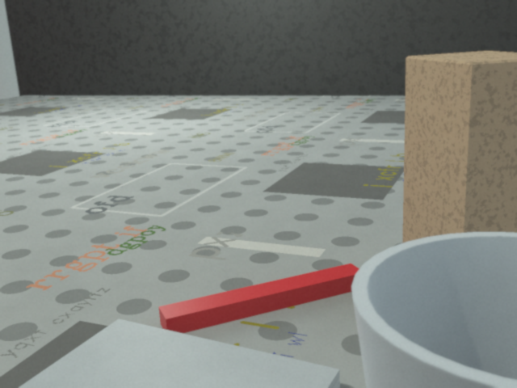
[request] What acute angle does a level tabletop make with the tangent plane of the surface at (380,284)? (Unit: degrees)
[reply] 82
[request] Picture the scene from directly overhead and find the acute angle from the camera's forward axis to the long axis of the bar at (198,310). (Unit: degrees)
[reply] 68
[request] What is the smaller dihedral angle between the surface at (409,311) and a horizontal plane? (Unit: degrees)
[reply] 82
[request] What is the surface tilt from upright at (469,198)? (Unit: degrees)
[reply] 0
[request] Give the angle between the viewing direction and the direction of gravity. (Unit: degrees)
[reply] 74
